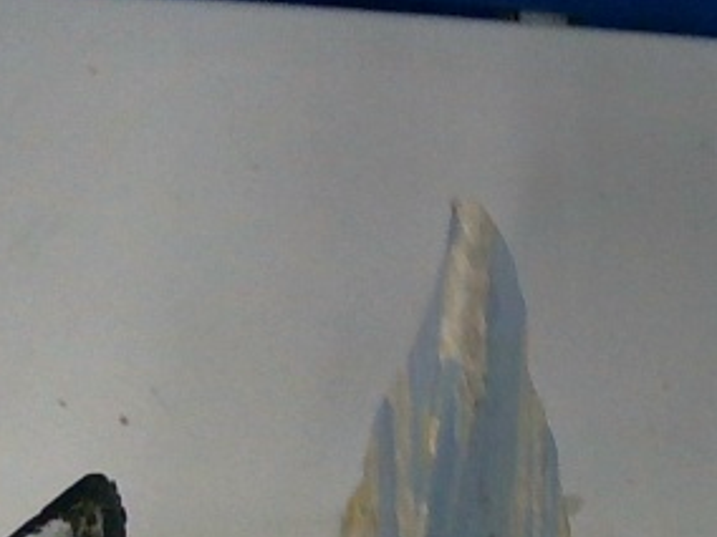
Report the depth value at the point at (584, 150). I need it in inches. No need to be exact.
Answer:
13 inches.
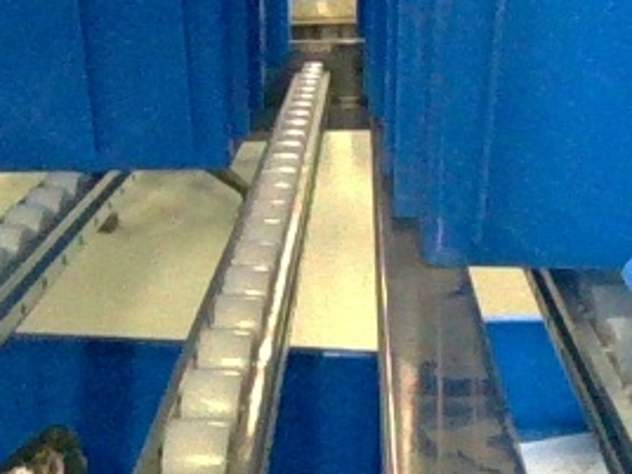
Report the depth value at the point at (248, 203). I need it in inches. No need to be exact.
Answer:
24 inches.
